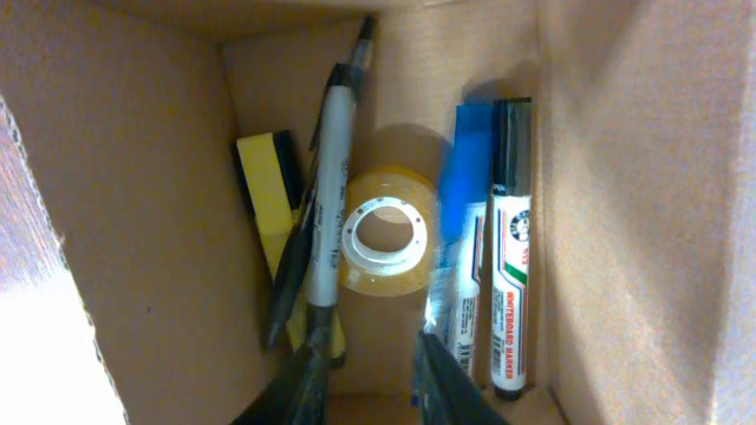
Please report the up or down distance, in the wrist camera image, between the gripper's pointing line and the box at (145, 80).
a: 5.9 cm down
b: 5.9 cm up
b
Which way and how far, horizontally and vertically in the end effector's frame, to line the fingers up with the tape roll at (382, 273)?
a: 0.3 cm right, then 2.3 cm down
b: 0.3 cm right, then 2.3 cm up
a
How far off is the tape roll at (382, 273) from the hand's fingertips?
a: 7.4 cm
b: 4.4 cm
a
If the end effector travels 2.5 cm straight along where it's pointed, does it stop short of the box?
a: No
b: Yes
b
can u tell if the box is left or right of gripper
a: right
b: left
b
